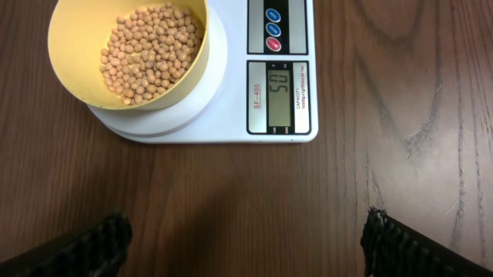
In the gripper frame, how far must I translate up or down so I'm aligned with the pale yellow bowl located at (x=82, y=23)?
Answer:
up by 68 mm
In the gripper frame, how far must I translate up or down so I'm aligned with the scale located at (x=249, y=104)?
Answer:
up by 4 mm
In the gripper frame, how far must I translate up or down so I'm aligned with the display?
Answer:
up by 2 mm
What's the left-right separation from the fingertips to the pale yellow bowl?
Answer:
left by 130 mm
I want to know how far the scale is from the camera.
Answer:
216 mm
